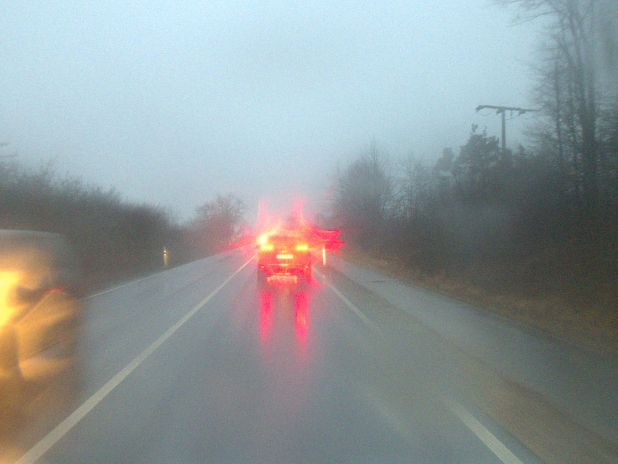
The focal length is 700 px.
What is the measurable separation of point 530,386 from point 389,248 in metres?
38.6

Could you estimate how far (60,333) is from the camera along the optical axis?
8203 mm

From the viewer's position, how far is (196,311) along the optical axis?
46.1 ft

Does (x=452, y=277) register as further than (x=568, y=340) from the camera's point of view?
Yes

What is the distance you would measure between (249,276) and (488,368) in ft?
42.1

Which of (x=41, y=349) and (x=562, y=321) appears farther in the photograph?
(x=562, y=321)

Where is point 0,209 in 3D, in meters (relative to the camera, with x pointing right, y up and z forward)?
(-15.84, 1.08, 35.54)

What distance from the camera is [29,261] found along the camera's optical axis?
9207 millimetres

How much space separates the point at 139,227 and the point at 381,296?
32.4 metres

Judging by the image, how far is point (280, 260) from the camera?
21377 mm

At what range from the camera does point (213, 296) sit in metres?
17.6

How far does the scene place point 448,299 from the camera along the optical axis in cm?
2141

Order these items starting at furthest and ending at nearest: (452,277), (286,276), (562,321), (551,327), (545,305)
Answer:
(452,277)
(286,276)
(545,305)
(562,321)
(551,327)

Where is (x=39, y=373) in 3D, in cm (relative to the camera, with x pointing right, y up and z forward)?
(-297, -149, 766)

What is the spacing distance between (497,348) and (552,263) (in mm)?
7503

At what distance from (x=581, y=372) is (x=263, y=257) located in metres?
13.4

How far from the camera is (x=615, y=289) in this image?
14.7 metres

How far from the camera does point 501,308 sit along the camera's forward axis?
16555mm

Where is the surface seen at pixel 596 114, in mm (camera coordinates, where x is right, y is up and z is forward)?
(13061, 5082, 31880)

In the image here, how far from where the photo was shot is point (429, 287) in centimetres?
2366

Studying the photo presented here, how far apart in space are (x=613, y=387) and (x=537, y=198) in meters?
38.9

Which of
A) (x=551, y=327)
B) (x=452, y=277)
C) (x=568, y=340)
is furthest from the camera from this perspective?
(x=452, y=277)

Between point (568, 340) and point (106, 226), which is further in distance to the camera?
point (106, 226)
